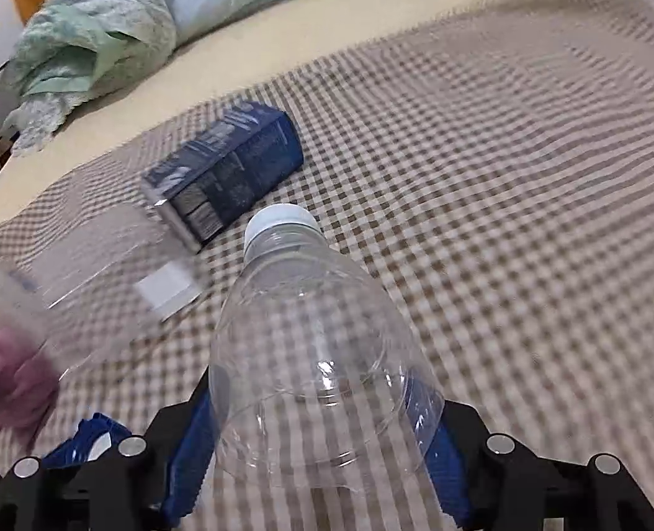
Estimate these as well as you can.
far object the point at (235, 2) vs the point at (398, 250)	The point at (235, 2).
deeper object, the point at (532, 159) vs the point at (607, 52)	The point at (607, 52).
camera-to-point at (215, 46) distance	70.9 cm.
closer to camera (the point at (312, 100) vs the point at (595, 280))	The point at (595, 280).
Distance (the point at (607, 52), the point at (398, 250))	41.6 cm.
